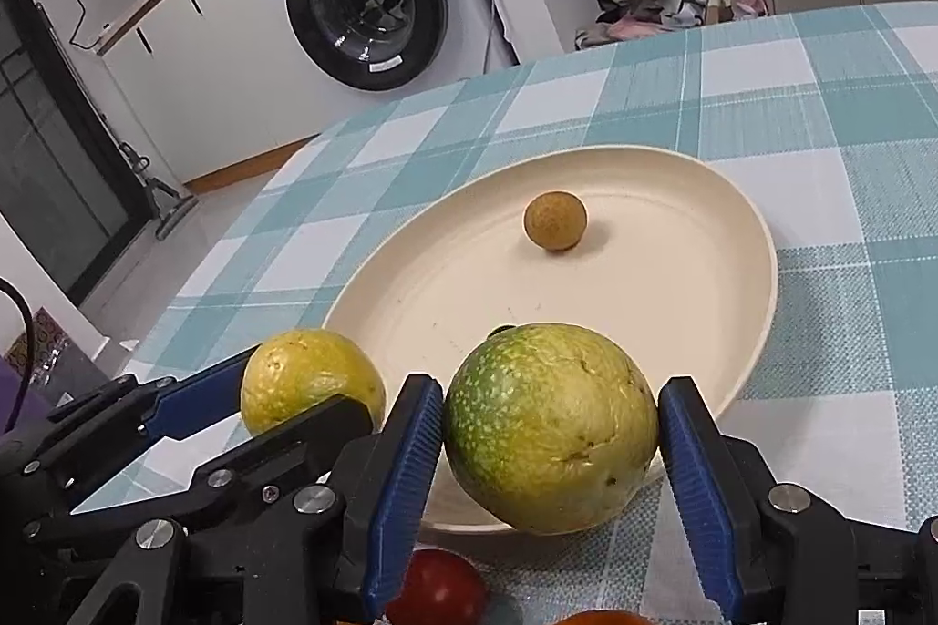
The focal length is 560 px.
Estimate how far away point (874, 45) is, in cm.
32.0
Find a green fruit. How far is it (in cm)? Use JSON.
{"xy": [551, 429], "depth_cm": 10.0}
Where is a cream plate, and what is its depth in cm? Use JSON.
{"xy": [672, 269], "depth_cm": 23.0}
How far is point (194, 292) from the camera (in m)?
0.400
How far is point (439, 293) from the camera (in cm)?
27.1
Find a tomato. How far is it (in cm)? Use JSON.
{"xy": [439, 606], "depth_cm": 13.2}
